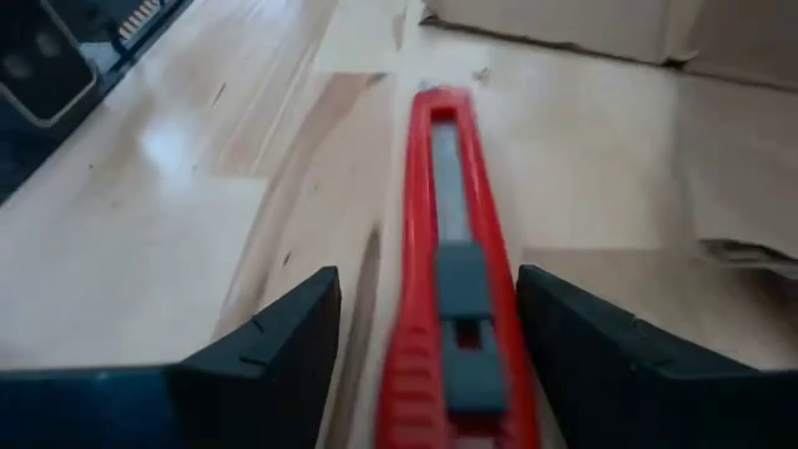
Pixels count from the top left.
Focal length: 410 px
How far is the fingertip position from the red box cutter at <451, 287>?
Close to 0.5 in.
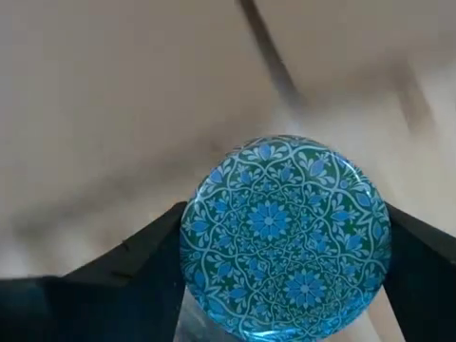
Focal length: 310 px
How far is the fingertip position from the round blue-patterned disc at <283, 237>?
Close to 0.9 in.
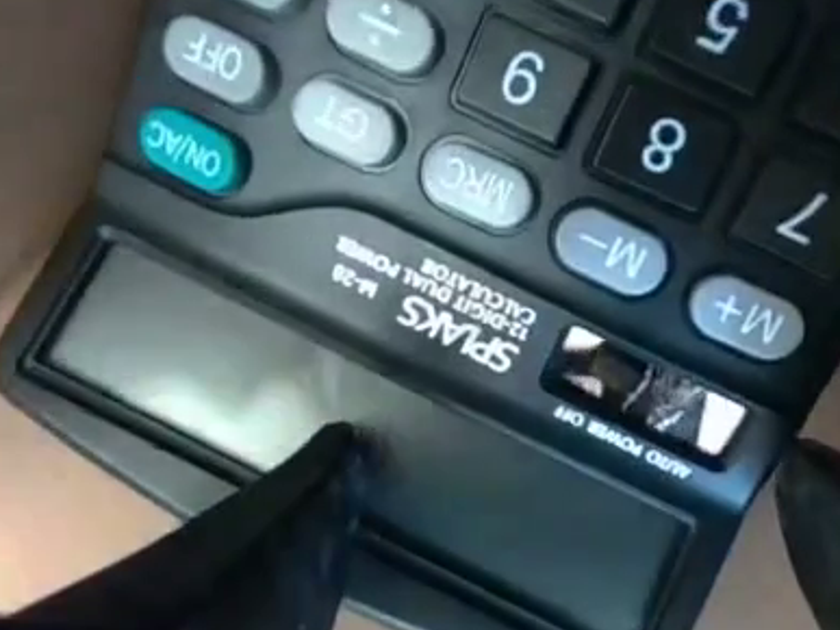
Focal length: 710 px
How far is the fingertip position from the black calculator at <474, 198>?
Close to 1.8 in.
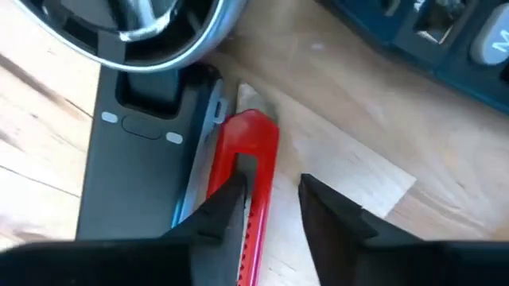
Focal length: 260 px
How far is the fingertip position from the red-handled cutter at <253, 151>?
Close to 0.9 in.
